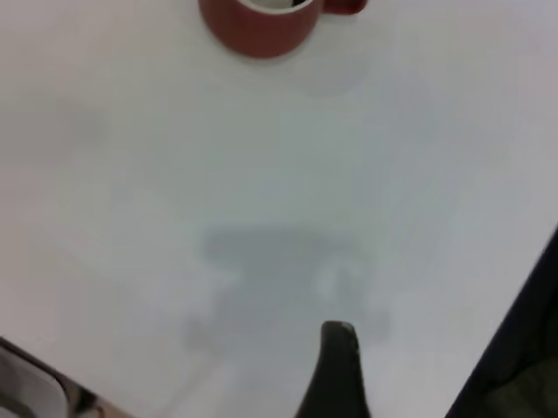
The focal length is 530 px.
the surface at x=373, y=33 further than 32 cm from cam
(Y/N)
Y
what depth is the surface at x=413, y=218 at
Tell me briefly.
Relative to the camera, the surface at x=413, y=218 sits at a depth of 43.7 cm.
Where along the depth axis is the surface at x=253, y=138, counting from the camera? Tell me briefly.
The estimated depth of the surface at x=253, y=138 from the camera is 42.1 cm.
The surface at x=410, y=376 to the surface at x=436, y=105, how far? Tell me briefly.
Between the surface at x=410, y=376 and the surface at x=436, y=105, the distance is 22.4 cm.
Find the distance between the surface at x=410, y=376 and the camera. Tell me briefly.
The distance between the lens and the surface at x=410, y=376 is 43.2 cm.
